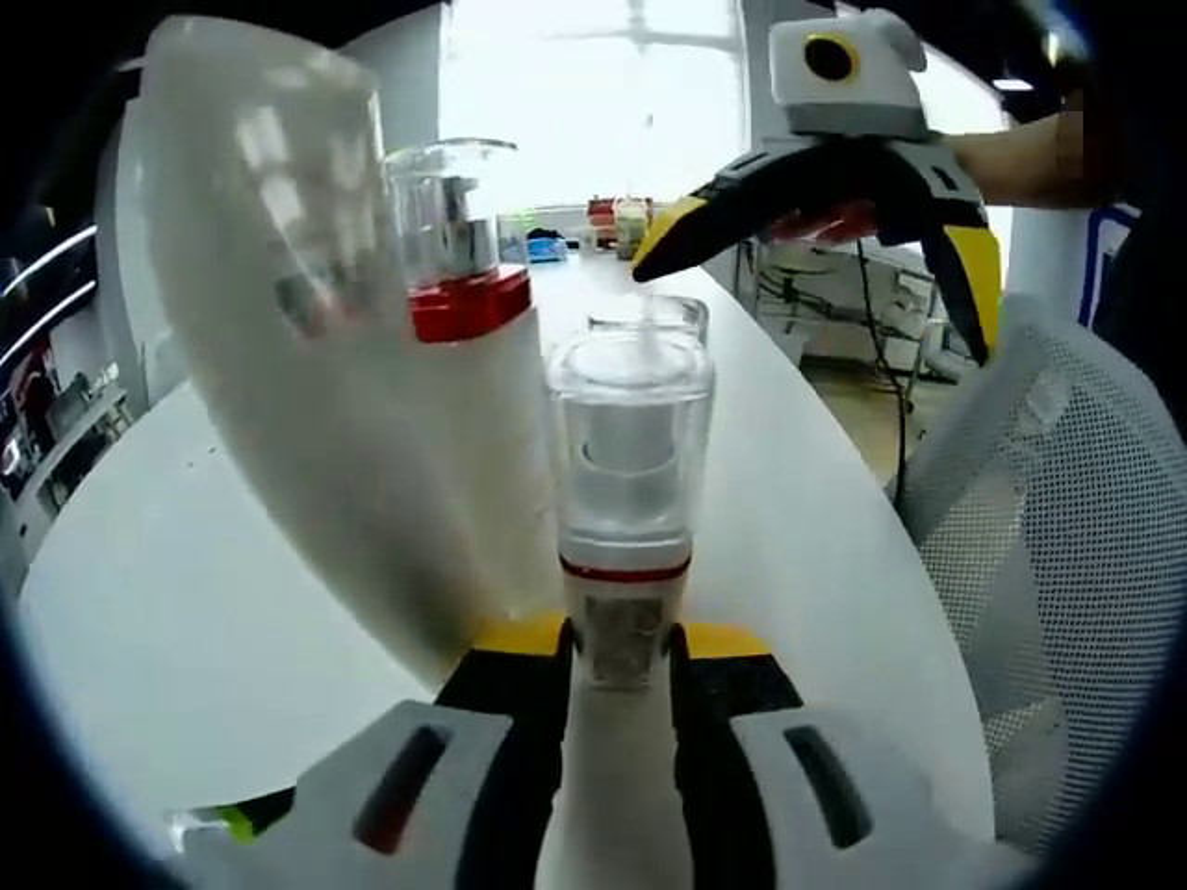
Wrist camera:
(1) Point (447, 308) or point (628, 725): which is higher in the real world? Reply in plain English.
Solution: Point (447, 308) is higher.
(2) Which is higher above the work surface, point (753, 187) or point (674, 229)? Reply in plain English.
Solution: It's point (753, 187).
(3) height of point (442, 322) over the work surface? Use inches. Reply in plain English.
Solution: It's 4.9 inches up.
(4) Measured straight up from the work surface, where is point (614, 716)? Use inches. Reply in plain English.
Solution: It's 0.0 inches up.
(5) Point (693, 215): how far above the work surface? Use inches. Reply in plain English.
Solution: Its height is 5.7 inches.
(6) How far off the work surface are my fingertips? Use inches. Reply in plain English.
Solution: I'd estimate 1.4 inches.
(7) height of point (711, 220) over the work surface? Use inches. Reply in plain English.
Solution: It's 5.7 inches up.
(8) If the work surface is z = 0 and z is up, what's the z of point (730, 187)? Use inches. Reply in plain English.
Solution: Its height is 6.3 inches.
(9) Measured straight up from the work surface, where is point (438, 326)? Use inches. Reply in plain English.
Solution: Its height is 4.9 inches.
